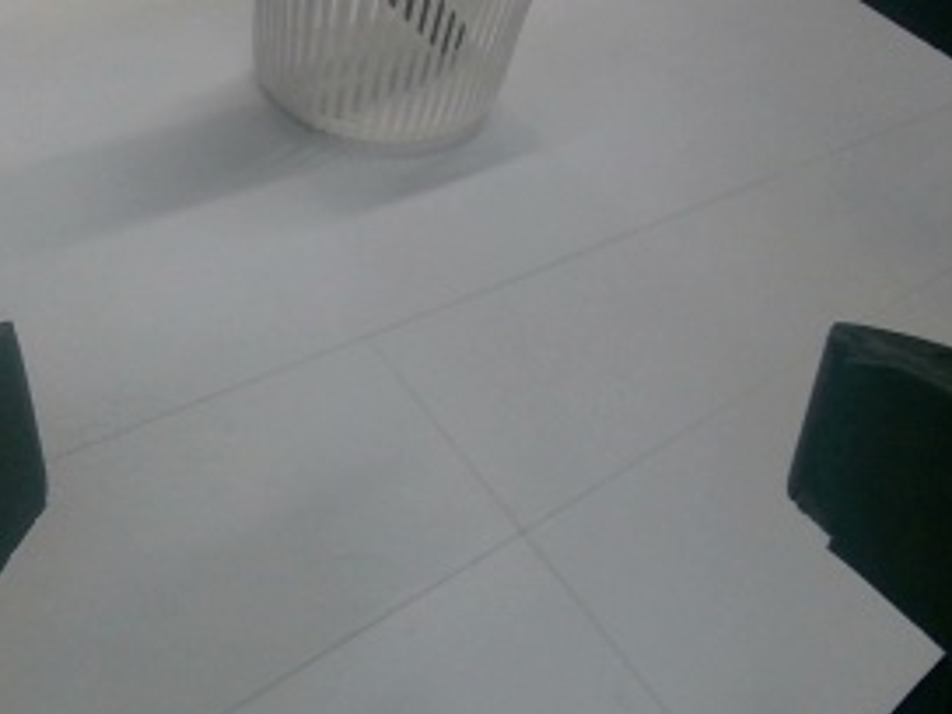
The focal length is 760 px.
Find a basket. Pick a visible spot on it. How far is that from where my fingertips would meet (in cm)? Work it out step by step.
Where the fingertips would meet: at (401, 387), depth ≈ 10.8 cm
Basket: at (390, 78), depth ≈ 32.3 cm
Ahead = object depth − fingertip depth = 32.3 − 10.8 = 21.5 cm
Right of the fingertips ≈ 0.5 cm
Down from the fingertips ≈ -14.1 cm
Total distance = √(ahead² + right² + down²) = √(21.5² + 0.5² + (-14.1)²) = 25.7 cm
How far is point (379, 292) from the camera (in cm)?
30.2
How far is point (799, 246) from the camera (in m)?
0.376
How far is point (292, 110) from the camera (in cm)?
34.9
